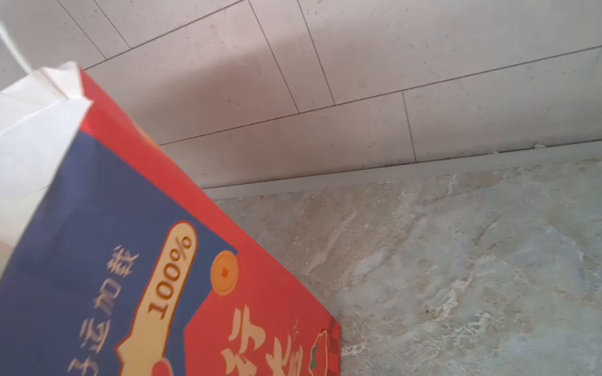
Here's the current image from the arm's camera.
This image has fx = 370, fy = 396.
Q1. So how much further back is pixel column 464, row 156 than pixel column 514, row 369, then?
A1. approx. 13.9 centimetres

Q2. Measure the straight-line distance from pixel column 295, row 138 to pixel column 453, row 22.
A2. approx. 17.3 centimetres

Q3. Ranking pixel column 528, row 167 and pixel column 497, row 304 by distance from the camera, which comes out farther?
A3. pixel column 528, row 167

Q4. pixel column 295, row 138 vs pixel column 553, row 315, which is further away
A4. pixel column 295, row 138

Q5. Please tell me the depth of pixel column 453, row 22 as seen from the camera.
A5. approx. 32.1 centimetres

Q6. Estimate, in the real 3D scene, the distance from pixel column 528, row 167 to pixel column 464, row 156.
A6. approx. 6.4 centimetres

